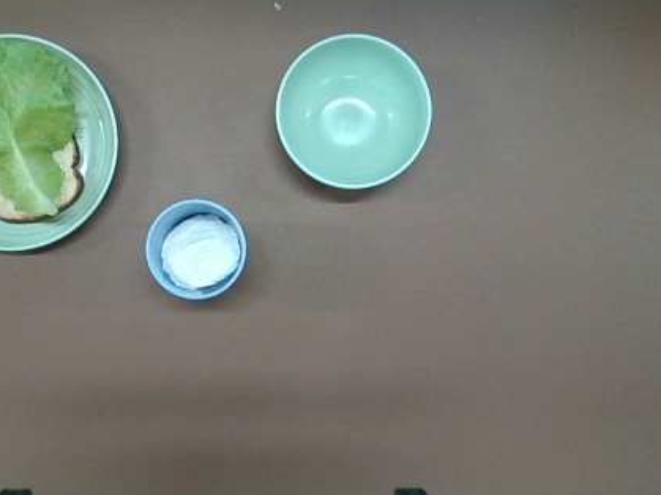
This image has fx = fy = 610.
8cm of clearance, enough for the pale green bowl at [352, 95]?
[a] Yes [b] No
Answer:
b
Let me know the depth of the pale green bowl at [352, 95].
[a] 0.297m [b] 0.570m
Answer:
b
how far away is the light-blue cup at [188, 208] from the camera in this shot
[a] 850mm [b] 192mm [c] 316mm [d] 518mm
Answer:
d
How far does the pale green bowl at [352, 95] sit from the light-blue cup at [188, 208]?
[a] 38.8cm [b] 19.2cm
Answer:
b
